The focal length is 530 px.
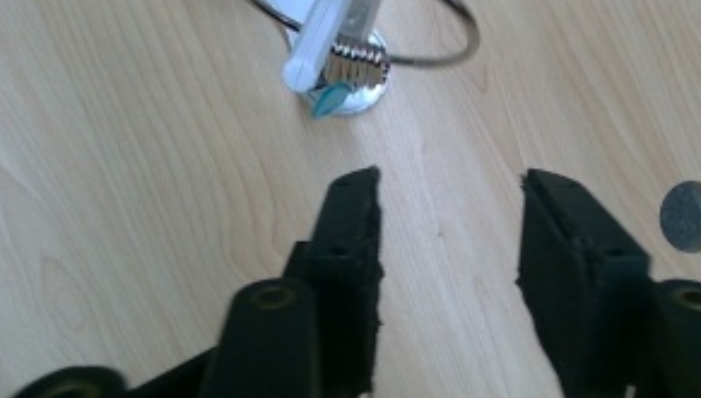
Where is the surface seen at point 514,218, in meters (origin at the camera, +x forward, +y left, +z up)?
(0.333, -0.107, -0.013)

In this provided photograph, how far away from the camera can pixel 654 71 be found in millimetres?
335

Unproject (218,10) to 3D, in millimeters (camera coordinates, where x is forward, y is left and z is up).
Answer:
(322, 79, 114)

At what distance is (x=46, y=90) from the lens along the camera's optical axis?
318 millimetres

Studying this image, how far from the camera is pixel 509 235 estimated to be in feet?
1.095

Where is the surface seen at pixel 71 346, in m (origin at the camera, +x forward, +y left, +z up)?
(0.324, 0.160, -0.085)

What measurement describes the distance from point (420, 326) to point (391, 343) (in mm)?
21

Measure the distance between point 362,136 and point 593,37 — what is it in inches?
6.70

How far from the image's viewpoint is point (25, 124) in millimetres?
318

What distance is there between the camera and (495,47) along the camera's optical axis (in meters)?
0.330

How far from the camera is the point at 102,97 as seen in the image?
12.60 inches

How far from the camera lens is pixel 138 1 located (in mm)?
319

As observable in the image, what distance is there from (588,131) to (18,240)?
35.5 centimetres

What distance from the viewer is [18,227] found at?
320mm

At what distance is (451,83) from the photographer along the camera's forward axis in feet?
1.081

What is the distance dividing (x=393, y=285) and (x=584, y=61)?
0.195m

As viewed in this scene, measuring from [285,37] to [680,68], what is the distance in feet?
0.878

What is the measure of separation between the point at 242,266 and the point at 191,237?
3.4 cm
